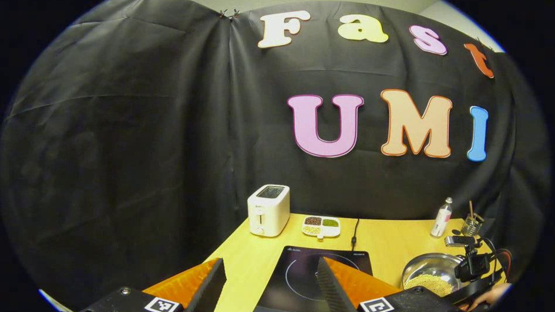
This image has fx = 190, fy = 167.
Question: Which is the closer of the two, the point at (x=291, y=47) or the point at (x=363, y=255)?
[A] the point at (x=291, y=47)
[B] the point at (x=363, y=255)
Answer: B

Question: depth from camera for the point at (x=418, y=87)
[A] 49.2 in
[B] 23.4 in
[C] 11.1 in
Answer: B

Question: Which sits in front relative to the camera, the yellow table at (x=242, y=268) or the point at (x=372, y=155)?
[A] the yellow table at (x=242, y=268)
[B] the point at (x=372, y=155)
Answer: A

